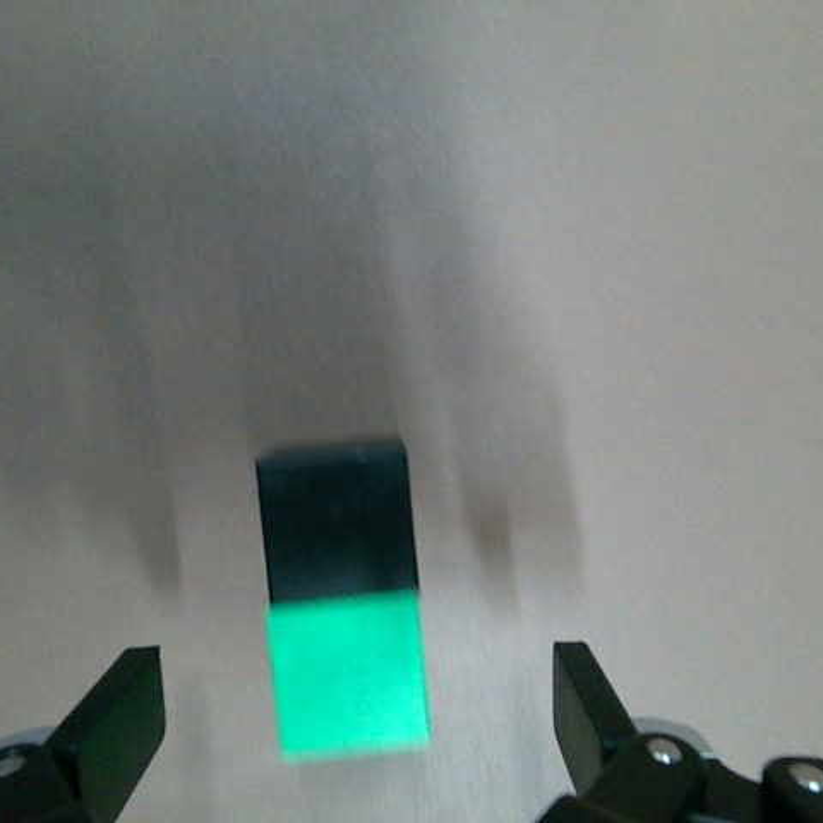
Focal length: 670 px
- To grasp the green cube @ (x=348, y=674), what opening width is needed? Reply in plain English.
- To fit around the green cube @ (x=348, y=674), the fingers should spread 3.1 centimeters.
- Find the distance between the black cube @ (x=338, y=516) and the camera. Reply in plain English.
- From the viewpoint of this photo, the black cube @ (x=338, y=516) is 14.0 centimeters away.
- how far away is the green cube @ (x=348, y=674) from the camera in this shot
Reply in plain English.
- The z-distance from the camera to the green cube @ (x=348, y=674) is 14.0 centimeters.
